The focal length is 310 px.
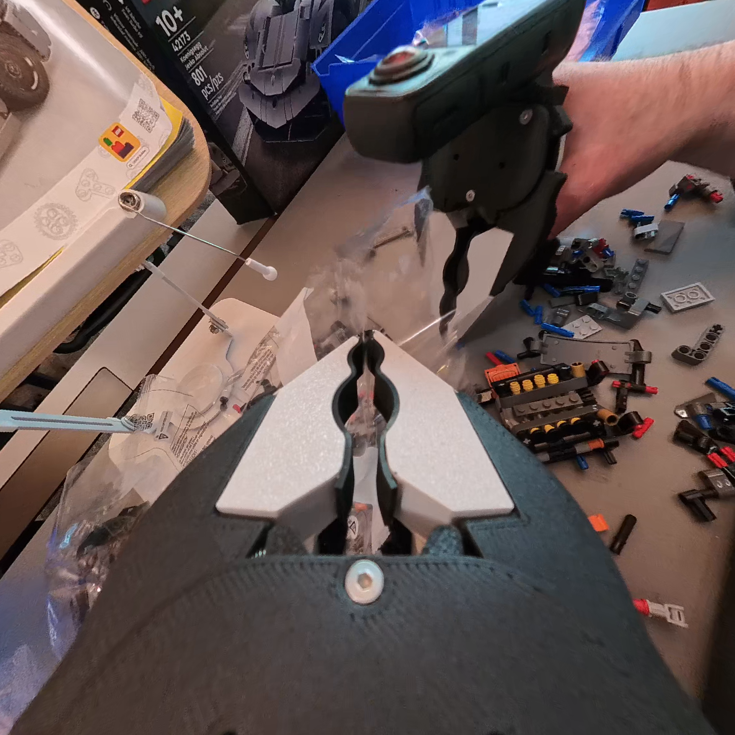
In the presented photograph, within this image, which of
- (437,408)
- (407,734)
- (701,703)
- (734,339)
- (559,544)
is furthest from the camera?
(734,339)

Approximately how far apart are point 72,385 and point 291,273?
354mm

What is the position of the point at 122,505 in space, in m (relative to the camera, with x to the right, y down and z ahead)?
(-0.233, 0.131, 0.293)

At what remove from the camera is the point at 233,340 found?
0.359 meters

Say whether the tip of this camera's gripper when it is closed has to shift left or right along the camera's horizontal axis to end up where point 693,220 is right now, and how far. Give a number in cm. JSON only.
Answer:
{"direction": "right", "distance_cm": 26.1}

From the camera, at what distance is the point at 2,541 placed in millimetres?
347

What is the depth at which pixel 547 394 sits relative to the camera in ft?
0.672

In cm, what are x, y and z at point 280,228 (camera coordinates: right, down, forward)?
(-12.2, -19.4, 43.2)

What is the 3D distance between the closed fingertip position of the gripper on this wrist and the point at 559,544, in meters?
0.112

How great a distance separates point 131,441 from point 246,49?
45.3 centimetres

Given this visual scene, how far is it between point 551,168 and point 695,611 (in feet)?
0.793

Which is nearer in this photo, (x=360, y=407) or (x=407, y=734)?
(x=407, y=734)

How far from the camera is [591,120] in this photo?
167mm

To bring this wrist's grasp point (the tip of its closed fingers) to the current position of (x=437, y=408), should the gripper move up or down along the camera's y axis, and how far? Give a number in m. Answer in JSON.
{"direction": "down", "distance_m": 0.027}

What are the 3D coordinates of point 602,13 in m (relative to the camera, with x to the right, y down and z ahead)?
(0.242, -0.365, 0.318)

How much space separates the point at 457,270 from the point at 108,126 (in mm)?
234

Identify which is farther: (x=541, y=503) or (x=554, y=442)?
(x=554, y=442)

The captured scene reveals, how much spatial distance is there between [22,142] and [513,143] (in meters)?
0.265

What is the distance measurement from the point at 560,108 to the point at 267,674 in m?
0.219

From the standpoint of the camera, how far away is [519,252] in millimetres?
179

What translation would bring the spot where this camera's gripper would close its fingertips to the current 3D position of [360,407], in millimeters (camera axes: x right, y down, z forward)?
(-6, 47, 94)

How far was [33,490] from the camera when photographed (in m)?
0.366

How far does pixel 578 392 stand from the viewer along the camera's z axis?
204mm

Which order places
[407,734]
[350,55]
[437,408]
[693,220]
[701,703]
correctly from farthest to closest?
[350,55] → [693,220] → [701,703] → [437,408] → [407,734]

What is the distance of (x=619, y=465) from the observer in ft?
0.644

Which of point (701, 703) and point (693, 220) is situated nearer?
point (701, 703)

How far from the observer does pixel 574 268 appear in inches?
10.22
